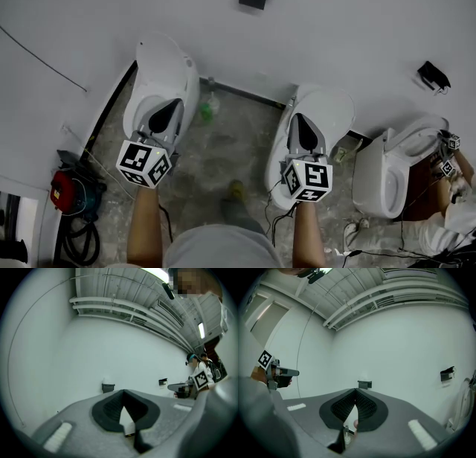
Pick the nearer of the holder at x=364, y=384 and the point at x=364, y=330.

I'd say the holder at x=364, y=384.

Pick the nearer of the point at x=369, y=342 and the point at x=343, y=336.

I'd say the point at x=369, y=342.

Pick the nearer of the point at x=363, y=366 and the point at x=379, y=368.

I'd say the point at x=379, y=368.

